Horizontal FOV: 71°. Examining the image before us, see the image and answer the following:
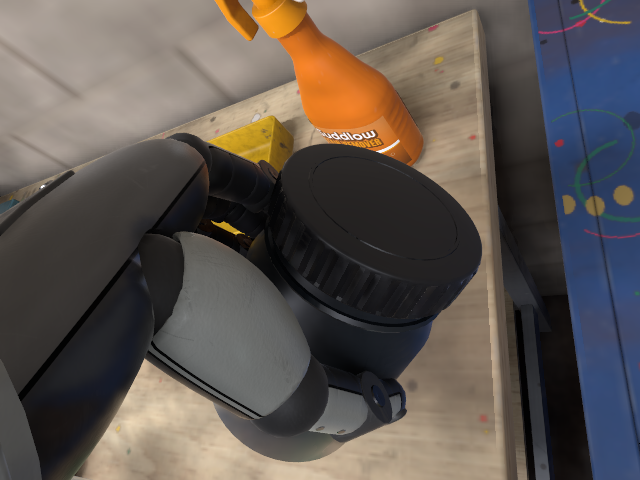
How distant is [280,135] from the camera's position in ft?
1.57

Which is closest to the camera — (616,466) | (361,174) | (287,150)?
(361,174)

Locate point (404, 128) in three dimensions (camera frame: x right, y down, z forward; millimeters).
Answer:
(70, -92, 370)

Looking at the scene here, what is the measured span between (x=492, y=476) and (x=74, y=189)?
289 millimetres

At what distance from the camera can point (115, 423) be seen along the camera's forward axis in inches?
18.43

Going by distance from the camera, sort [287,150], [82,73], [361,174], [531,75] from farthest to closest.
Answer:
[82,73] > [531,75] > [287,150] > [361,174]

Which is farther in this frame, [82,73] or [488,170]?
[82,73]

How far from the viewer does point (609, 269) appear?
286mm

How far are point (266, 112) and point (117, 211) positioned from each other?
51.1 centimetres

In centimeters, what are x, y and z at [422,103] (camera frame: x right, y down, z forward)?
(9.8, -13.1, 42.8)

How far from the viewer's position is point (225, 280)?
0.256ft

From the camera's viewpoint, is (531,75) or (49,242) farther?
(531,75)

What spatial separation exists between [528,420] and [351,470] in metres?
0.91

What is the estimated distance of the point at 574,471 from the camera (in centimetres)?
96.8

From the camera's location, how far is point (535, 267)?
995mm

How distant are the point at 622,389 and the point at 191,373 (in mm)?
272

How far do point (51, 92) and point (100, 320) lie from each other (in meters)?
0.71

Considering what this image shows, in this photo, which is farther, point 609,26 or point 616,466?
point 609,26

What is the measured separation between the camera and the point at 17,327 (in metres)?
0.05

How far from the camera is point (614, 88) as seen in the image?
0.33 meters

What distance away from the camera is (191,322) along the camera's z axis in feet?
0.24

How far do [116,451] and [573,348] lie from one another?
1.02m

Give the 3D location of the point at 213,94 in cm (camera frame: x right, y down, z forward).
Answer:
(-14.4, -19.6, 60.2)
